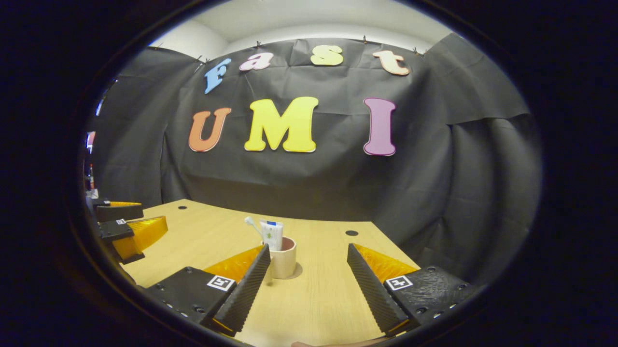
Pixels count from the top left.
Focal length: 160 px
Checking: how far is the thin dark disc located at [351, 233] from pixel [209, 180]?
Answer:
It's about 31.5 inches.
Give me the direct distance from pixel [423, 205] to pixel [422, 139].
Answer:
Straight line: 14.1 inches.
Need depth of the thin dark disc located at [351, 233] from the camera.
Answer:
Approximately 22.2 inches.
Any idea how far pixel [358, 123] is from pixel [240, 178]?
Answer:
About 25.0 inches, straight-line.
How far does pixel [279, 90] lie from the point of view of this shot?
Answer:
Estimated at 27.1 inches.
